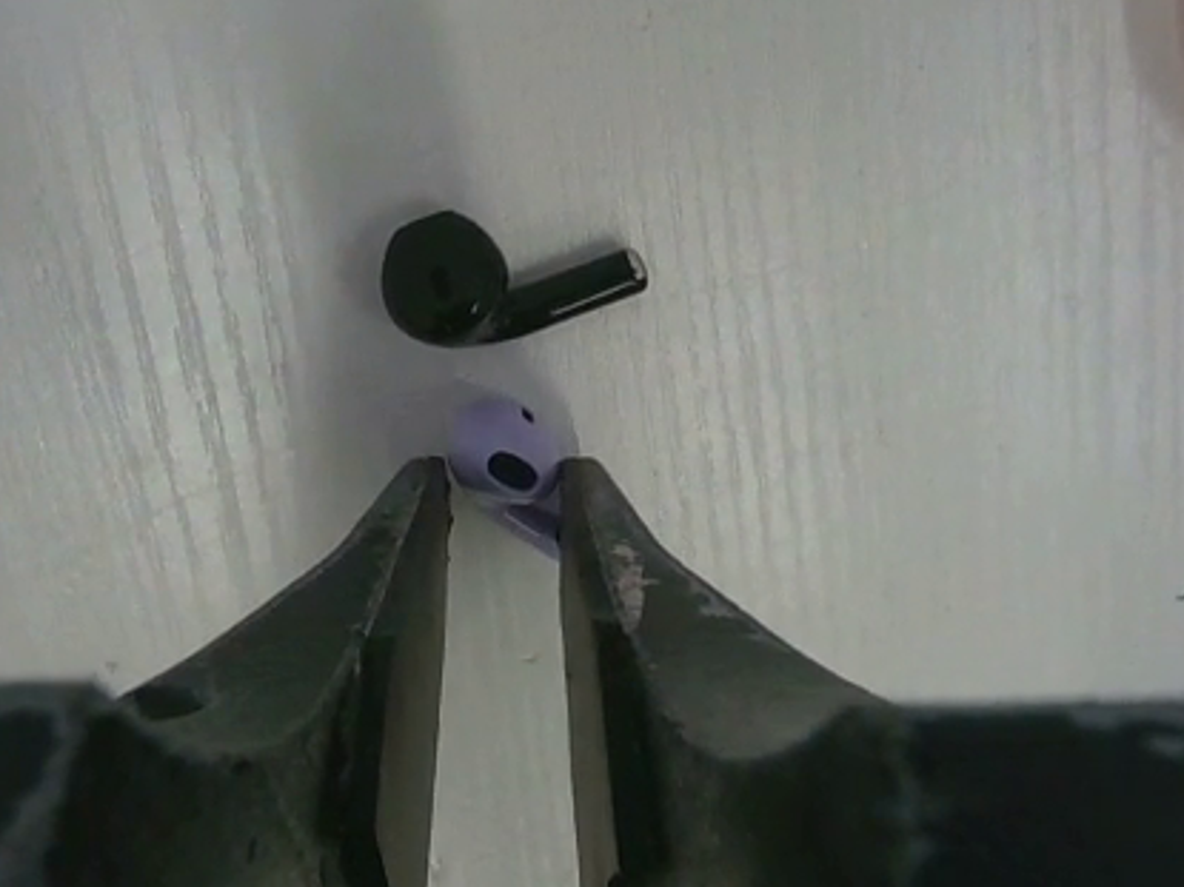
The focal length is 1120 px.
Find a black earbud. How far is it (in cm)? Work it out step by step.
Position in the image: (446, 280)
Endpoints: (382, 265), (594, 310)
Apparent span = √((594 - 382)² + (310 - 265)²) = 217 px
True span ≈ 2.7 cm
Distance from the camera = focal length · true span / apparent span = 1120 · 2.7 / 217 = 13.9 cm
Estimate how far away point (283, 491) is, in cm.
14.8
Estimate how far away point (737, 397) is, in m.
0.149
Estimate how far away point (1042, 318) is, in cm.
14.9
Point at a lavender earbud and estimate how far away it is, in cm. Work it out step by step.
Position in the image: (503, 454)
Endpoints: (482, 506), (556, 439)
Apparent span = √((556 - 482)² + (506 - 439)²) = 100 px
True span ≈ 1.3 cm
Distance from the camera = focal length · true span / apparent span = 1120 · 1.3 / 100 = 14.6 cm
